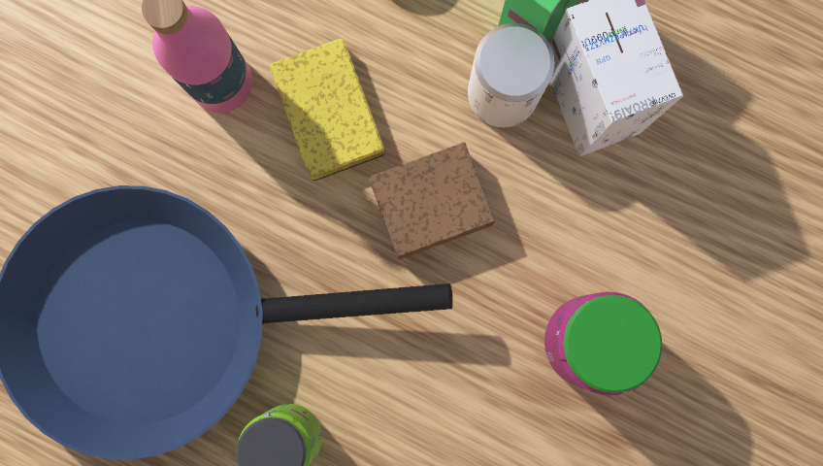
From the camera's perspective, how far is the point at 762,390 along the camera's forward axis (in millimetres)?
969

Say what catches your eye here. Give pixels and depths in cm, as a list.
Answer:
- box (431, 200): 94.4 cm
- bottle (198, 54): 83.3 cm

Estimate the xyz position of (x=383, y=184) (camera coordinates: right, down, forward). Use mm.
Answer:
(-25, -43, 945)

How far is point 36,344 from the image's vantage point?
969 millimetres

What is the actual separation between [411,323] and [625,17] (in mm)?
335

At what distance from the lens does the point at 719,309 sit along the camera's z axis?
976mm

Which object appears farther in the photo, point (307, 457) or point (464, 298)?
point (464, 298)

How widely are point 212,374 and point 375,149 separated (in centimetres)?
25.3

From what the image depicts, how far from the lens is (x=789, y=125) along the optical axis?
99.1 cm

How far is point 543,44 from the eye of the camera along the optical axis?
2.868ft

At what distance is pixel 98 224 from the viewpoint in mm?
976

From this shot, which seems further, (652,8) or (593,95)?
(652,8)

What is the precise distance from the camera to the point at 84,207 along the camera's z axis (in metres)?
0.953

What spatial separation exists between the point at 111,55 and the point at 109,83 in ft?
0.085

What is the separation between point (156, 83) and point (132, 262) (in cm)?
17.0

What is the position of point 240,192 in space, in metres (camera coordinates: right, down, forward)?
(-0.159, -0.037, 0.987)

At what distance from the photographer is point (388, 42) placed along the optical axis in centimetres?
99.9
